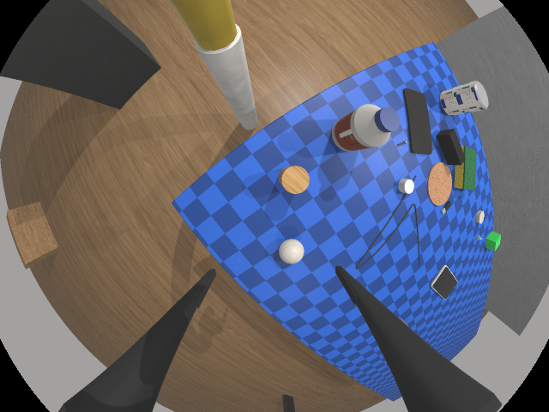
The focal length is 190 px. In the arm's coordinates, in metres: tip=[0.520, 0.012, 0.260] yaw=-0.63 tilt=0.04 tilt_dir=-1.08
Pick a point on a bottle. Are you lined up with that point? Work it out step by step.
Bottle: pixel (364, 128)
Where the gripper would land: (270, 205)
Gap right in the picture ≈ 0.119 m
Gap up in the picture ≈ 0.114 m
Picture right, in the arm's axes = (cos(yaw), sin(yaw)) = (cos(-0.63), sin(-0.63)) = (0.808, -0.589)
Picture up, in the arm's axes = (-sin(yaw), cos(yaw)) = (0.589, 0.808)
Move = gap right * picture right + gap up * picture up = 0.119 * (0.808, -0.589) + 0.114 * (0.589, 0.808) = (0.163, 0.022) m
Goal = tip + move = (0.520, 0.012) + (0.163, 0.022) = (0.683, 0.034) m
Distance to move = sqrt(0.163^2 + 0.022^2) = 0.164 m
Lined up (within 0.02 m)? 0.164 >= 0.02, so no
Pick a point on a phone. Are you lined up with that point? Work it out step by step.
Phone: pixel (418, 122)
Where the gripper would land: (270, 205)
Gap right in the picture ≈ 0.313 m
Gap up in the picture ≈ 0.172 m
Picture right, in the arm's axes = (cos(yaw), sin(yaw)) = (cos(-0.63), sin(-0.63)) = (0.808, -0.589)
Picture up, in the arm's axes = (-sin(yaw), cos(yaw)) = (0.589, 0.808)
Move = gap right * picture right + gap up * picture up = 0.313 * (0.808, -0.589) + 0.172 * (0.589, 0.808) = (0.354, -0.045) m
Goal = tip + move = (0.520, 0.012) + (0.354, -0.045) = (0.874, -0.033) m
Distance to move = sqrt(0.354^2 + (-0.045)^2) = 0.357 m
Lined up (within 0.02 m)? 0.357 >= 0.02, so no
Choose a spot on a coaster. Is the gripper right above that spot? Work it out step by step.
Coaster: pixel (439, 184)
Where the gripper would land: (270, 205)
Gap right in the picture ≈ 0.394 m
Gap up in the picture ≈ 0.041 m
Picture right, in the arm's axes = (cos(yaw), sin(yaw)) = (cos(-0.63), sin(-0.63)) = (0.808, -0.589)
Picture up, in the arm's axes = (-sin(yaw), cos(yaw)) = (0.589, 0.808)
Move = gap right * picture right + gap up * picture up = 0.394 * (0.808, -0.589) + 0.041 * (0.589, 0.808) = (0.343, -0.199) m
Goal = tip + move = (0.520, 0.012) + (0.343, -0.199) = (0.863, -0.187) m
Distance to move = sqrt(0.343^2 + (-0.199)^2) = 0.397 m
Lined up (within 0.02 m)? 0.397 >= 0.02, so no
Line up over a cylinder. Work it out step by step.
Cylinder: pixel (294, 179)
Where the gripper would land: (270, 205)
Gap right in the picture ≈ 0.032 m
Gap up in the picture ≈ 0.047 m
Picture right, in the arm's axes = (cos(yaw), sin(yaw)) = (cos(-0.63), sin(-0.63)) = (0.808, -0.589)
Picture up, in the arm's axes = (-sin(yaw), cos(yaw)) = (0.589, 0.808)
Move = gap right * picture right + gap up * picture up = 0.032 * (0.808, -0.589) + 0.047 * (0.589, 0.808) = (0.054, 0.019) m
Goal = tip + move = (0.520, 0.012) + (0.054, 0.019) = (0.574, 0.031) m
Distance to move = sqrt(0.054^2 + 0.019^2) = 0.057 m
Lined up already (within 0.02 m)? 0.057 >= 0.02, so no
